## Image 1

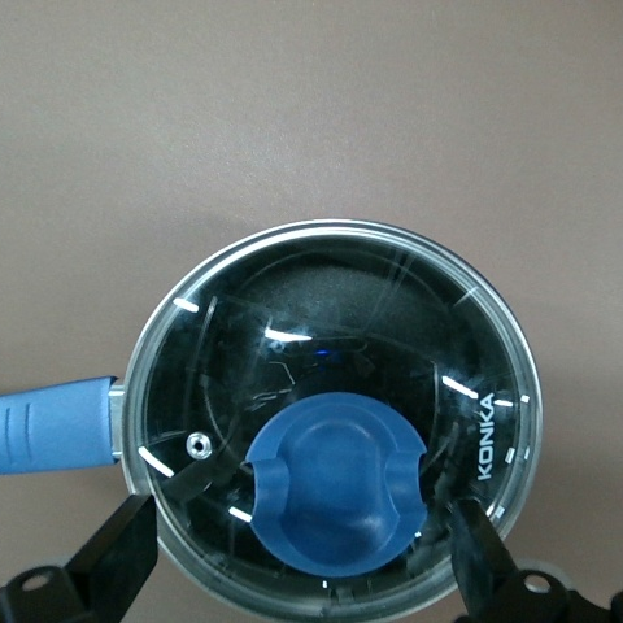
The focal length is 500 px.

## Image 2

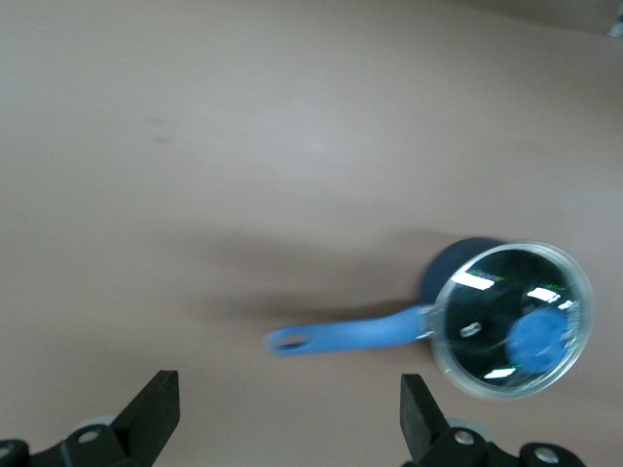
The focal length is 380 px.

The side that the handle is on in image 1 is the left.
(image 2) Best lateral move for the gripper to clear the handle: left.
